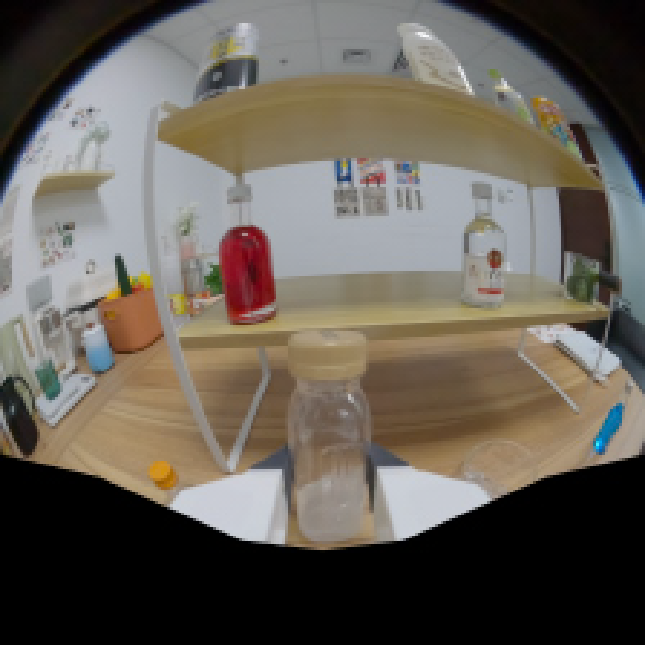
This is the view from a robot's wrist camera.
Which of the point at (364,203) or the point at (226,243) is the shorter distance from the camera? the point at (226,243)
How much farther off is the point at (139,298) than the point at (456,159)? 269 mm
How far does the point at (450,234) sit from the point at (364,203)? 771 mm
